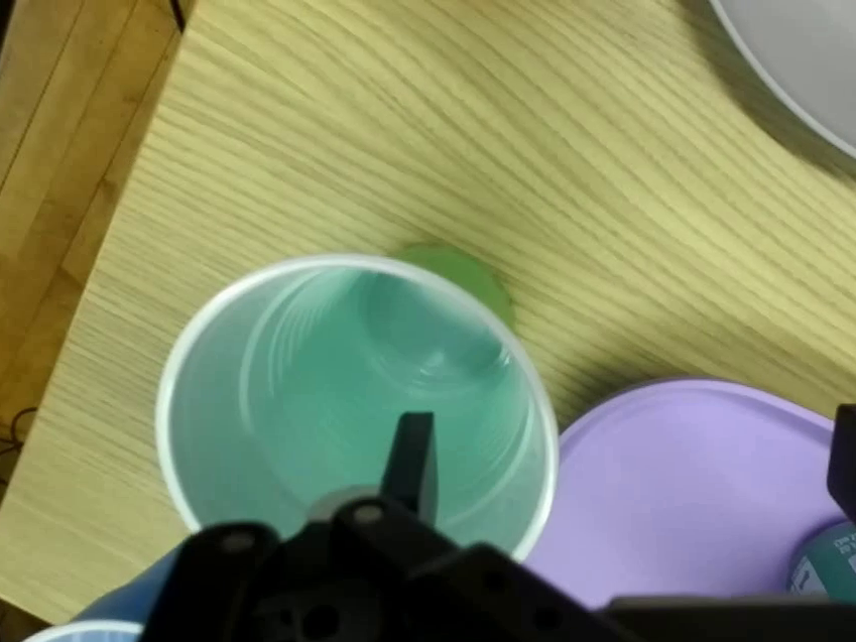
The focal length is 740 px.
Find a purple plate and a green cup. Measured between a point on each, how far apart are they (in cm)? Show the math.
Purple plate: pixel (693, 497), depth ≈ 28.9 cm
Green cup: pixel (343, 341), depth ≈ 25.7 cm
Difference in the image plane ≈ 14.4 cm
Depth difference = 28.9 − 25.7 = 3.2 cm
Straight-line distance = √(difference in the image plane² + depth difference²) = √(14.4² + 3.2²) = 14.8 cm
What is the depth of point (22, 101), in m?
1.005
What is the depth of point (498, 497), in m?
0.193
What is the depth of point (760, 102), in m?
0.247
